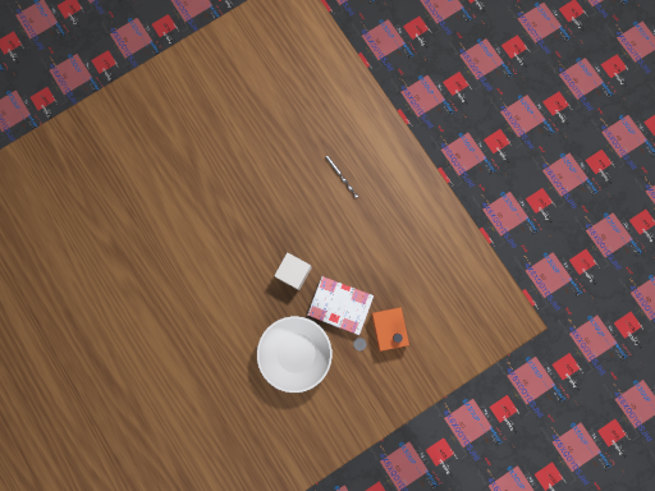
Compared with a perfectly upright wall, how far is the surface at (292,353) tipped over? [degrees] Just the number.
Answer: 90
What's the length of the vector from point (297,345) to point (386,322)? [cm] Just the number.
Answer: 15
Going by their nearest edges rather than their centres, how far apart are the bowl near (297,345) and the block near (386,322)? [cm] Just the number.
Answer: 8
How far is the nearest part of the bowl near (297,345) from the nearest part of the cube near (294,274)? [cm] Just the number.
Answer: 4
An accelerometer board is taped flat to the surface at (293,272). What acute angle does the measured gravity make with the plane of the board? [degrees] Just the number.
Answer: 90
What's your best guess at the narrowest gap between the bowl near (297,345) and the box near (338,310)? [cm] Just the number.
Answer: 1
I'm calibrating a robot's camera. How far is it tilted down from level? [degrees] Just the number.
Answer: 82
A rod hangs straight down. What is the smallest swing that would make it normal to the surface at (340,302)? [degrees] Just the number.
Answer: 0
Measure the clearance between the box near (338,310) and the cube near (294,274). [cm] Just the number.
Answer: 2
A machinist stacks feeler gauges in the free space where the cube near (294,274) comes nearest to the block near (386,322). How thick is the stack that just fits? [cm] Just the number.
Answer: 12
